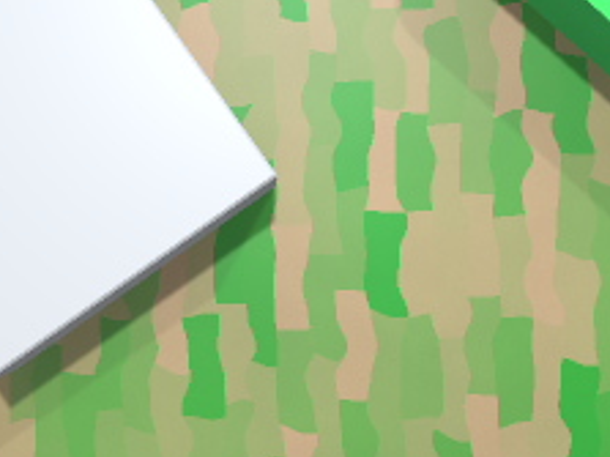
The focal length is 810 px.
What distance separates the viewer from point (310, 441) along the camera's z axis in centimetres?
22.9

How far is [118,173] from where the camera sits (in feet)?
0.669

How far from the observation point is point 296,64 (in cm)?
23.5

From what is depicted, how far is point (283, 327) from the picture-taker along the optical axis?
23.0 centimetres

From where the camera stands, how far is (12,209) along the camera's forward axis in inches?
7.94

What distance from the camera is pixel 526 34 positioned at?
239mm

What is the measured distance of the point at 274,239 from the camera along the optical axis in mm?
232

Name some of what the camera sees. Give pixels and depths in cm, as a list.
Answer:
- box [12, 108]: 20.3 cm

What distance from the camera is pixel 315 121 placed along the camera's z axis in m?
0.234
